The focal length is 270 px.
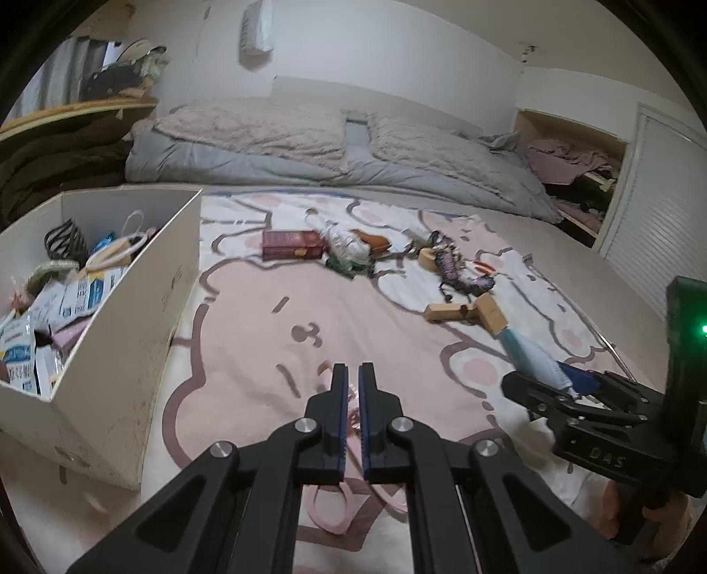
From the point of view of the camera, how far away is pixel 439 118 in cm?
111.8

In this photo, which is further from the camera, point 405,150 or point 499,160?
point 499,160

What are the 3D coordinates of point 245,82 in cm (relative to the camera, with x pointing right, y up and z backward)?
(-46.4, 97.2, -83.0)

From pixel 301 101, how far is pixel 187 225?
3.335 feet

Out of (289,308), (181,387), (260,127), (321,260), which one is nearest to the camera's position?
(181,387)

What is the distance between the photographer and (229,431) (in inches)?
6.39

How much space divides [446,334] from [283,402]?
7.64 inches

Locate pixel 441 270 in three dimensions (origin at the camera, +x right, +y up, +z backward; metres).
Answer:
(0.137, 0.049, -0.396)

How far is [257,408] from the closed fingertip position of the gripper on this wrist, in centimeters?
9.8

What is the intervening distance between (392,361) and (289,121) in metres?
0.911

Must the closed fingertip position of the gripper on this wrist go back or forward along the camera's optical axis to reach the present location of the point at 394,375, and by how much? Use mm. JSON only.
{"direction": "forward", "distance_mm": 104}

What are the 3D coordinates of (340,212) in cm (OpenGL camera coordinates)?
(-2.2, 18.8, -53.9)

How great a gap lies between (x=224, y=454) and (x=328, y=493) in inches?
4.50

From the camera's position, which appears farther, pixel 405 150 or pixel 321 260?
pixel 405 150

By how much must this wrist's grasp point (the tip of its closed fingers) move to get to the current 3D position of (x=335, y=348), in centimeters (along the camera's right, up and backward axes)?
(-1.4, -0.7, -11.9)

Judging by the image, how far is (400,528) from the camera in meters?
0.125

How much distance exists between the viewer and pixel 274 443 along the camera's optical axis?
6.8cm

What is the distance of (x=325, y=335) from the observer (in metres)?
0.261

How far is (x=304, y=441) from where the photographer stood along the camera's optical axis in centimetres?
7.0

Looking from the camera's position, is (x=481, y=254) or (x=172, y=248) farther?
(x=481, y=254)

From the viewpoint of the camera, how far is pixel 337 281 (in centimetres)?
34.7

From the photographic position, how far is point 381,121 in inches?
36.74

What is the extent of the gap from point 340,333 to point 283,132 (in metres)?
0.792

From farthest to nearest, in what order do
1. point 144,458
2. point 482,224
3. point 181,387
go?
point 482,224, point 181,387, point 144,458

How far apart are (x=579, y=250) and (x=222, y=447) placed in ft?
4.137

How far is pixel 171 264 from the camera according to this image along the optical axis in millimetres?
206

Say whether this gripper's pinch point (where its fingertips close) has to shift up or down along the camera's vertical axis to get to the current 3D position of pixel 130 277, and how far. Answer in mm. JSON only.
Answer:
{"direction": "up", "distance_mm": 51}
